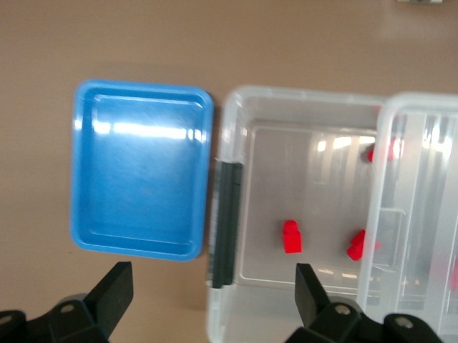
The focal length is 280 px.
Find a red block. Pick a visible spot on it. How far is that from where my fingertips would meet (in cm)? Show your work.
Where the fingertips would meet: pixel (213, 279), depth: about 16.4 cm
Red block: pixel (291, 234), depth: about 51.2 cm
Forward = object depth - fingertip depth = 51.2 - 16.4 = 34.8 cm
Right of the fingertips: about 12.2 cm
Down from the fingertips: about 4.8 cm
Distance = sqrt(forward^2 + right^2 + down^2) = sqrt(34.8^2 + 12.2^2 + 4.8^2) = 37.2 cm
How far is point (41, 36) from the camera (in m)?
0.54
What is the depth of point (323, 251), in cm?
54.7
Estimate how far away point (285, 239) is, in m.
0.51
